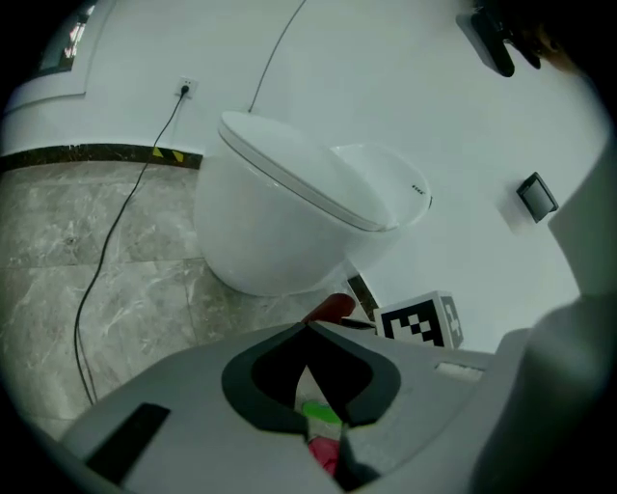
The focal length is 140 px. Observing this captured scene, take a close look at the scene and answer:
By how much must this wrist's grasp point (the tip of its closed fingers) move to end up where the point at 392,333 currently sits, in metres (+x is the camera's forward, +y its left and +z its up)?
(0.004, -0.072, -0.028)

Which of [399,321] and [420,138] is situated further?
[420,138]

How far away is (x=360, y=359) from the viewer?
5.7 centimetres

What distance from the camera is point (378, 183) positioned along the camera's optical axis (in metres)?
0.448

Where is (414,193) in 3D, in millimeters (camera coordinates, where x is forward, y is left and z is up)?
(378, -331, 167)

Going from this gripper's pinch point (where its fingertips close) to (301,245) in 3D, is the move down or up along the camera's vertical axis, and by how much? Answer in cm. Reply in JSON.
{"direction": "up", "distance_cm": 5.6}

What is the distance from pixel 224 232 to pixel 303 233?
132 mm

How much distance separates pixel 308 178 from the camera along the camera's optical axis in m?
0.162

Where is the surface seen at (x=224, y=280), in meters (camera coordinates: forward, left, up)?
(0.363, 0.228, -0.091)

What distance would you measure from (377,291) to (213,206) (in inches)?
33.12

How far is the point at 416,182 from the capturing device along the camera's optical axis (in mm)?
378

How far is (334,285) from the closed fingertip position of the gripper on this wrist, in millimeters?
693

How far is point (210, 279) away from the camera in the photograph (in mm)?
416

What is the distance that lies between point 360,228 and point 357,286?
2.249ft

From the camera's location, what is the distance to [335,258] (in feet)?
0.909

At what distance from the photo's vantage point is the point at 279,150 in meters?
0.163

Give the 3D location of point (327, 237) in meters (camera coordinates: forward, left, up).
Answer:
(0.226, -0.031, 0.015)

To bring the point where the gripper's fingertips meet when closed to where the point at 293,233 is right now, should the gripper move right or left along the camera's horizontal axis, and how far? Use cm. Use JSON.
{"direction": "left", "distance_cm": 2.8}

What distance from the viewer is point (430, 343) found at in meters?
0.088

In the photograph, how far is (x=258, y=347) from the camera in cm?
6.7

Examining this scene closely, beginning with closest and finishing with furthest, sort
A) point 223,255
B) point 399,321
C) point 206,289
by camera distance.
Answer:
1. point 399,321
2. point 223,255
3. point 206,289

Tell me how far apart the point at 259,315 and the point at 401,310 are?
1.456 feet

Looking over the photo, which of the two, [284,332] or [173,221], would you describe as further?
[173,221]

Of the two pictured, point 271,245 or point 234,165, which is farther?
point 271,245

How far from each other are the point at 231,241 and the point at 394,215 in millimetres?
427

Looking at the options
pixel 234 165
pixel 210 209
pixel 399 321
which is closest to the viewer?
pixel 399 321

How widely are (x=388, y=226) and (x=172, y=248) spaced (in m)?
0.653
